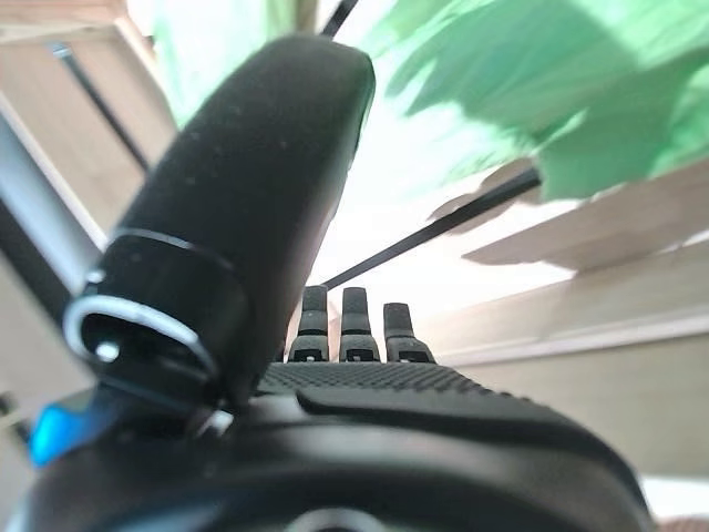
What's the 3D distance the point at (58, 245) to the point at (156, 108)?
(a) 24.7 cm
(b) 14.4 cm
(b)
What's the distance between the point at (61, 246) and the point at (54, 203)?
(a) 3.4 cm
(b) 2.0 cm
(a)
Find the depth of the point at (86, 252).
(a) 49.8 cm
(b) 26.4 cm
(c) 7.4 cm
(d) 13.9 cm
(b)
